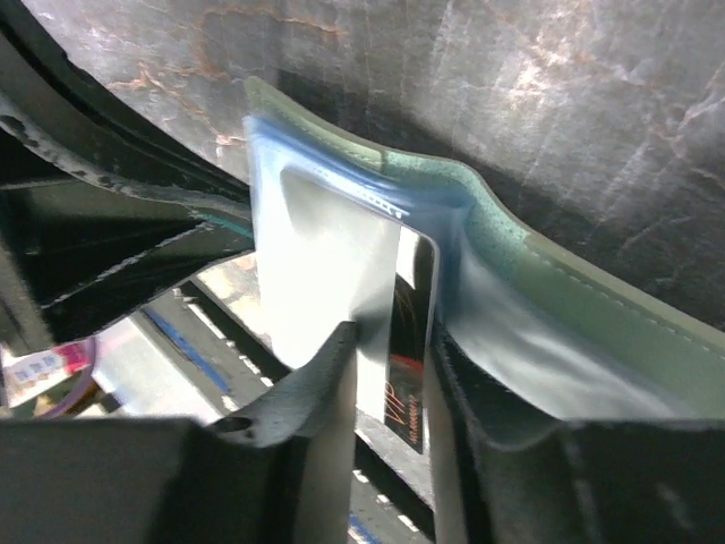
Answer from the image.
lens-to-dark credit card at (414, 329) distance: 0.135 metres
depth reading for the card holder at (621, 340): 0.105 metres
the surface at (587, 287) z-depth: 0.105 metres
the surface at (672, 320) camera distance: 0.096 metres
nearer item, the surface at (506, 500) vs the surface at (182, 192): The surface at (506, 500)
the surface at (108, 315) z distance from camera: 0.150 metres
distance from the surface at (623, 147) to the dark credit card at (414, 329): 0.070 metres
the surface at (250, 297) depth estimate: 0.243 metres
